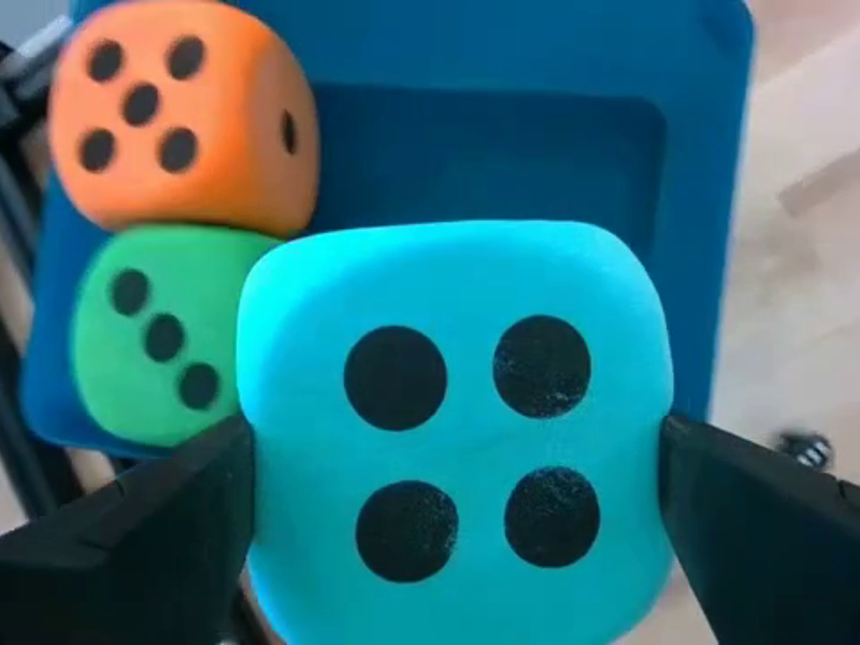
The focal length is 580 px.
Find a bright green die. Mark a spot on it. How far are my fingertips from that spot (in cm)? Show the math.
Where the fingertips would meet: at (460, 428), depth ≈ 11.0 cm
Bright green die: at (156, 310), depth ≈ 20.0 cm
Ahead = object depth − fingertip depth = 20.0 − 11.0 = 9.0 cm
Right of the fingertips ≈ -9.7 cm
Down from the fingertips ≈ -2.5 cm
Total distance = √(ahead² + right² + down²) = √(9.0² + (-9.7)² + (-2.5)²) = 13.5 cm
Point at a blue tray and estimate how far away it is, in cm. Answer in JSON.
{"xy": [511, 110], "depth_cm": 26.1}
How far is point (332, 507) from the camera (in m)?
0.096
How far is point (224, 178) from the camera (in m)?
0.201
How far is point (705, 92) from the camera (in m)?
0.213
